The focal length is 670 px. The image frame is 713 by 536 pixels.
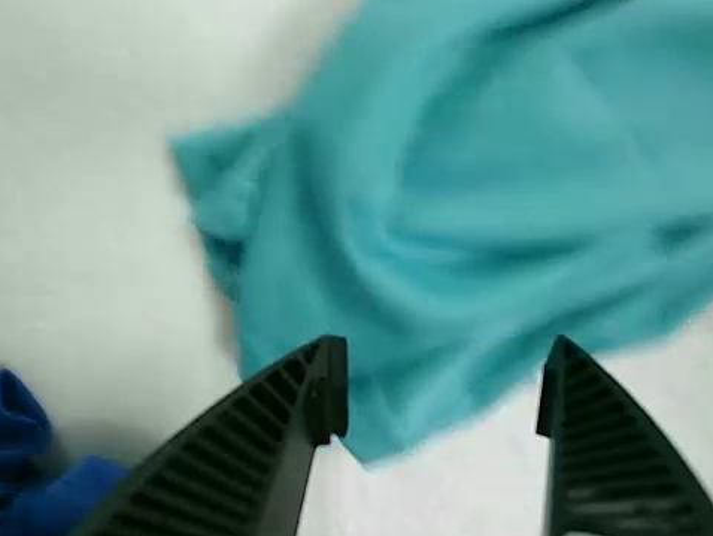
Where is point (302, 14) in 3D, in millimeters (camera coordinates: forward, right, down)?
(190, -15, -71)

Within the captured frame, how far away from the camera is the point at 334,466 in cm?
23.2

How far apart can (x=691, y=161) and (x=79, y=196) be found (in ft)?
0.59

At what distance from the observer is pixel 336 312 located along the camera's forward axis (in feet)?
0.68

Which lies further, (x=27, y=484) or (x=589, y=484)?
(x=27, y=484)

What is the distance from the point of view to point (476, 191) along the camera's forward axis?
0.642 ft

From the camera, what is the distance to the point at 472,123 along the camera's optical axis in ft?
0.62

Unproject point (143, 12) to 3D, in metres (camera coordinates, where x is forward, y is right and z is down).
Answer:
(0.193, -0.060, -0.072)

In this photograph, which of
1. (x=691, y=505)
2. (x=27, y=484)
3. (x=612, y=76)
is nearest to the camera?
(x=691, y=505)

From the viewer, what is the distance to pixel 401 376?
212 millimetres

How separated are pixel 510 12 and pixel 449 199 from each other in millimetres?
53

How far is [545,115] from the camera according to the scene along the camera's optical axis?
186 millimetres

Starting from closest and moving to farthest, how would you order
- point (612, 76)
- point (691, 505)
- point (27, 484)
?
point (691, 505), point (612, 76), point (27, 484)

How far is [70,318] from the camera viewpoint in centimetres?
22.2

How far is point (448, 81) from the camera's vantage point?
0.619ft

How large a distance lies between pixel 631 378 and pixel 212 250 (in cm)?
13.9

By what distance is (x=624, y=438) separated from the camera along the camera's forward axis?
9.6cm

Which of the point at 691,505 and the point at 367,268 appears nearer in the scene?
the point at 691,505

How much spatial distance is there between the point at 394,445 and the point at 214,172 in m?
0.10

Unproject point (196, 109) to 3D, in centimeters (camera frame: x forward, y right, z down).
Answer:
(20.0, -4.7, -4.6)

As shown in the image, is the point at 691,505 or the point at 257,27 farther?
the point at 257,27

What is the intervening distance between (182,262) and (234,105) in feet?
0.17

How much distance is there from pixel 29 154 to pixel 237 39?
73 millimetres
